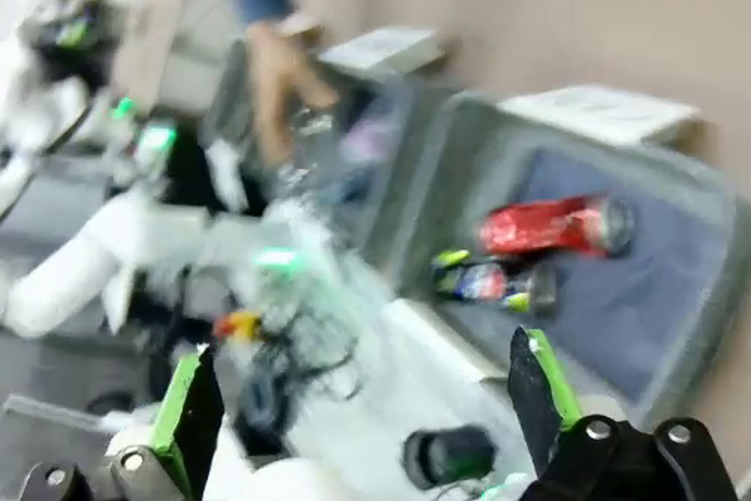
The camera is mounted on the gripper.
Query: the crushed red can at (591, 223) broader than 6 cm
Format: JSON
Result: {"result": false}
